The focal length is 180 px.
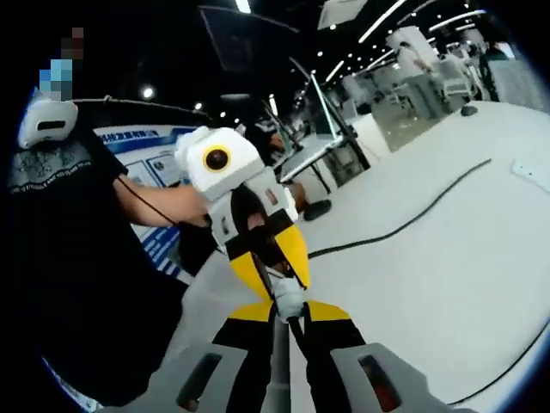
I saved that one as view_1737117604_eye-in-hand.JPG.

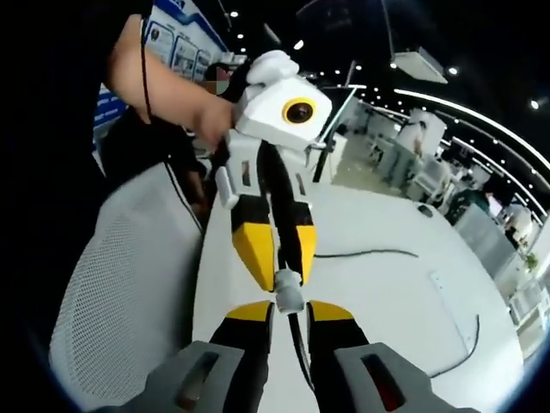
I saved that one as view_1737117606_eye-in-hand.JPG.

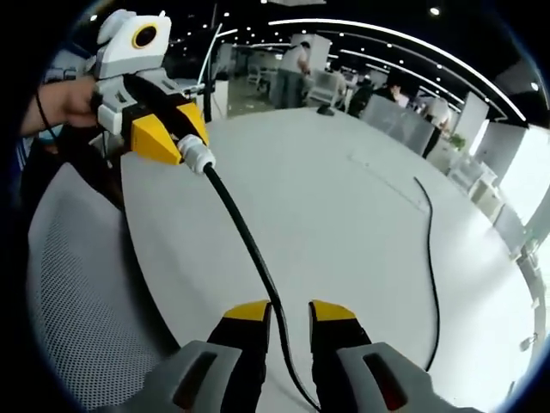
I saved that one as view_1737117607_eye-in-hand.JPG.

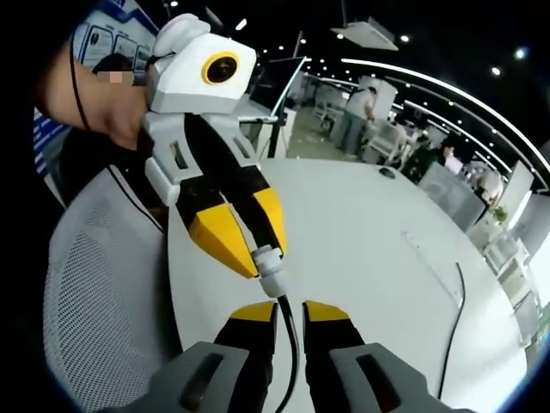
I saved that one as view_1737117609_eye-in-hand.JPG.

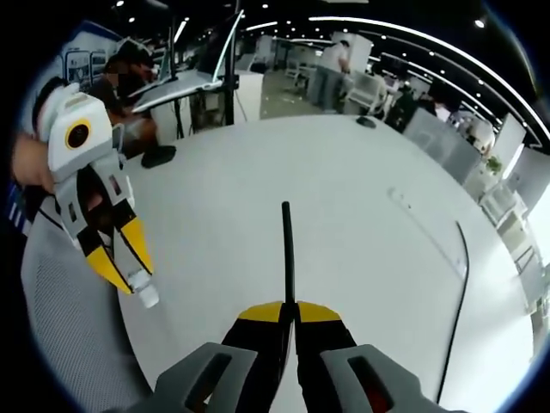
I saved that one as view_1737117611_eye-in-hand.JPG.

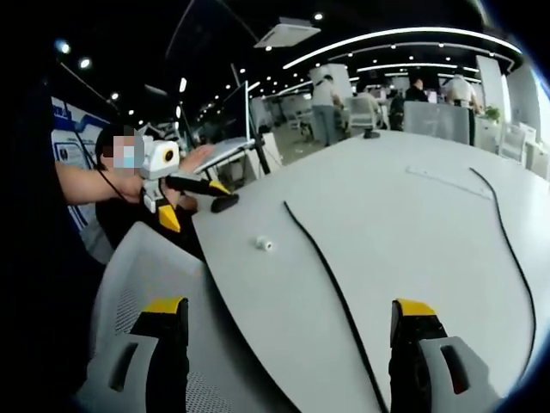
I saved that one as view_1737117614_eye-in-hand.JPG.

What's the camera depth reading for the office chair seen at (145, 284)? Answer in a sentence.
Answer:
From where the picture was taken, the office chair seen at (145, 284) is about 201 millimeters away.
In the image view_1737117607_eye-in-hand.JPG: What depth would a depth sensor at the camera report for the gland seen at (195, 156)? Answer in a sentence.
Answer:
Measured from the camera, the gland seen at (195, 156) is 106 millimeters away.
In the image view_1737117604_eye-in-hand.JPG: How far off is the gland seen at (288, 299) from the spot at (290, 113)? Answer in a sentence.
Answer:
The distance of the spot at (290, 113) from the gland seen at (288, 299) is about 4587 millimeters.
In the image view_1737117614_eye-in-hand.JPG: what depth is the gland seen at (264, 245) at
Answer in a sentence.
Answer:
Looking through the camera, the gland seen at (264, 245) is about 349 millimeters away.
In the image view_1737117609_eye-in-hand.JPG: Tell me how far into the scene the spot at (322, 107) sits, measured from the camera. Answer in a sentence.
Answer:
The photo places the spot at (322, 107) at a depth of 4238 millimeters.
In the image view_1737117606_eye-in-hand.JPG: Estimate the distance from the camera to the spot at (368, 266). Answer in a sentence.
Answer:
The spot at (368, 266) appears at a camera distance of 377 millimeters.
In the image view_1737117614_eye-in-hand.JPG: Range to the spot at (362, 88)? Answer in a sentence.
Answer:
From the lens, the spot at (362, 88) is about 2625 millimeters away.
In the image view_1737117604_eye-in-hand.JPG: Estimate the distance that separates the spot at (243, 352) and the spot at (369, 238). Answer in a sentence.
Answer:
A straight line from the spot at (243, 352) to the spot at (369, 238) would be 345 millimeters long.
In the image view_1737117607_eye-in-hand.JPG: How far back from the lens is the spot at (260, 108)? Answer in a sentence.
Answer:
Measured from the camera, the spot at (260, 108) is 3145 millimeters away.
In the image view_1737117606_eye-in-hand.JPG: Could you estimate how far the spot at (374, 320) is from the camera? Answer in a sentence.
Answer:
From the look of it, the spot at (374, 320) is 264 millimeters from the camera.
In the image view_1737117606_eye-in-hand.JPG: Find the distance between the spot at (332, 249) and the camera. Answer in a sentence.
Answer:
Relative to the camera, the spot at (332, 249) sits at a depth of 402 millimeters.
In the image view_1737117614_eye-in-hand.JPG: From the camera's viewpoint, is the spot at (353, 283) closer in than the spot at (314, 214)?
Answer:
Yes.
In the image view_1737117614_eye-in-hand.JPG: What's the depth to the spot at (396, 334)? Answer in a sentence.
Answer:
The camera's distance to the spot at (396, 334) comes out to 68 millimeters.
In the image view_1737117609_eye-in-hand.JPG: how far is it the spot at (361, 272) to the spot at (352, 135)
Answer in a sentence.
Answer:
As the crow flies, the spot at (361, 272) to the spot at (352, 135) is 3458 millimeters.
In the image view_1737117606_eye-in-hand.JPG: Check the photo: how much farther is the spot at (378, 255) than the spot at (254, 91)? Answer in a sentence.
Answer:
The distance from the camera to the spot at (378, 255) exceeds that to the spot at (254, 91) by 296 millimeters.
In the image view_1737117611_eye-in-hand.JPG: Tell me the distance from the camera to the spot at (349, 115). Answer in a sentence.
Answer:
Looking through the camera, the spot at (349, 115) is about 764 millimeters away.
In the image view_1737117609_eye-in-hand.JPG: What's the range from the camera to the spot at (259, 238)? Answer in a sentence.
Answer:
Seen from the camera, the spot at (259, 238) lies at a depth of 122 millimeters.
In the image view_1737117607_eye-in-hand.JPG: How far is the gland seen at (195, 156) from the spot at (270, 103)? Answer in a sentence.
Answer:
The Euclidean distance from the gland seen at (195, 156) to the spot at (270, 103) measures 4093 millimeters.
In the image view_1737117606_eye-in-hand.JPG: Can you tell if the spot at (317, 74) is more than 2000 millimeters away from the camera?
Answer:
Yes.
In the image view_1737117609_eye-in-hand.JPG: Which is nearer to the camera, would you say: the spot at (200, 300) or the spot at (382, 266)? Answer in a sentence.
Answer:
Of the spot at (200, 300) and the spot at (382, 266), the camera is closer to the spot at (200, 300).
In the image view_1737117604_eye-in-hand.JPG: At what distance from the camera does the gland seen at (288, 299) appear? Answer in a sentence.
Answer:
The gland seen at (288, 299) lies at roughly 110 millimeters from the camera.
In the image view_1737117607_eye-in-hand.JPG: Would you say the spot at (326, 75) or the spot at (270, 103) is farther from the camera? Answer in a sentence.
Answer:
Checking the spot at (326, 75) against the spot at (270, 103), the farther from the camera turns out to be the spot at (270, 103).
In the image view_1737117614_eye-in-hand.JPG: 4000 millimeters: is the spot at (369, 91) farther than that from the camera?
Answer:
No.
